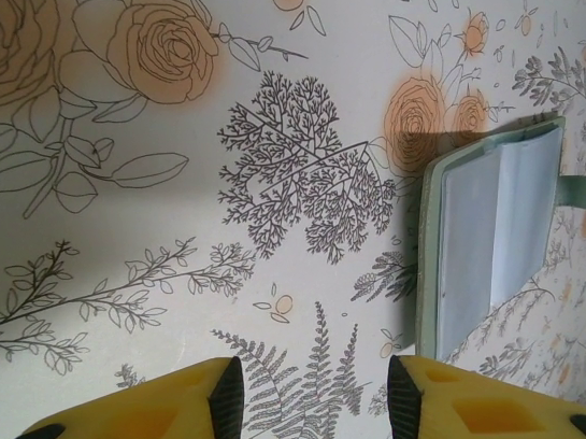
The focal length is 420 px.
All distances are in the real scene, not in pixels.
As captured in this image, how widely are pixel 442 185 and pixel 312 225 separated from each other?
58 millimetres

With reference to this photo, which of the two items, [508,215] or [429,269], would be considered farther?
[508,215]

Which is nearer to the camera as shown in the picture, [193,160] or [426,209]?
[193,160]

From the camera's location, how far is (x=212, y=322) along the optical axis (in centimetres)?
13.4

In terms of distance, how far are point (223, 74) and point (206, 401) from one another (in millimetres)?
86

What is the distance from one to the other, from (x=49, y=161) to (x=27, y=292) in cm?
3.1

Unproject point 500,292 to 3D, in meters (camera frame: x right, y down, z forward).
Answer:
(0.119, 0.042, 0.235)

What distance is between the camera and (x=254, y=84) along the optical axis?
12.5 cm

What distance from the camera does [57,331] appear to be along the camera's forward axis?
0.350 ft

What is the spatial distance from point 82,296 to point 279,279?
62 millimetres

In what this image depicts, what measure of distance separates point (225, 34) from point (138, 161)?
42mm

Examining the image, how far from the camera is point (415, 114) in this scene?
0.172 m

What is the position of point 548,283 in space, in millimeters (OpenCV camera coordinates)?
(196, 49, 312)

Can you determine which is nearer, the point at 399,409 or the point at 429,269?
the point at 399,409

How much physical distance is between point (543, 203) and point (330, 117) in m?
0.176

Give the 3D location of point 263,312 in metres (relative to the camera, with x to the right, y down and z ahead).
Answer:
(-0.010, 0.032, 0.146)

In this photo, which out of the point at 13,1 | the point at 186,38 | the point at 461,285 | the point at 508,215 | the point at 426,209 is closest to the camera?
the point at 13,1

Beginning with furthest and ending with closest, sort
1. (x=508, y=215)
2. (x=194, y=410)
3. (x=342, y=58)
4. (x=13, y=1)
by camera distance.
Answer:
(x=508, y=215) > (x=342, y=58) > (x=13, y=1) > (x=194, y=410)

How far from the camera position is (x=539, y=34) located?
22.1 cm

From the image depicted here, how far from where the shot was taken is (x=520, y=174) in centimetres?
21.8

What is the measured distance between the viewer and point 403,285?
194 millimetres

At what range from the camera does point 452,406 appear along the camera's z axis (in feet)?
0.217

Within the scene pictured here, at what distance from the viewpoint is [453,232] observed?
0.180 m
